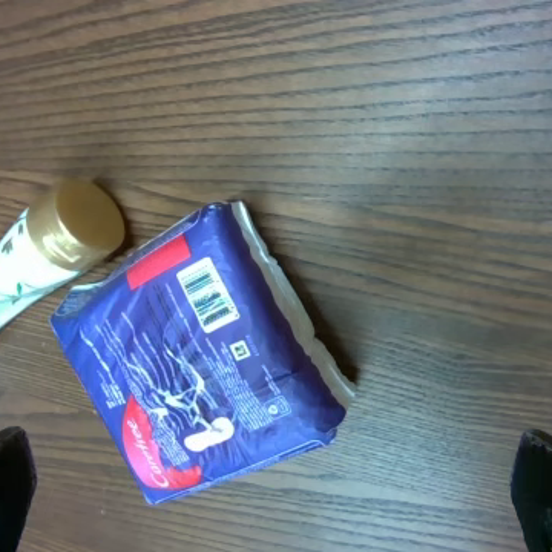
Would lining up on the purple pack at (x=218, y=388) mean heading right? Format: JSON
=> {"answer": false}
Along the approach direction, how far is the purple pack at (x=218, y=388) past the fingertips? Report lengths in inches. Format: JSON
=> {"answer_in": 5.0}
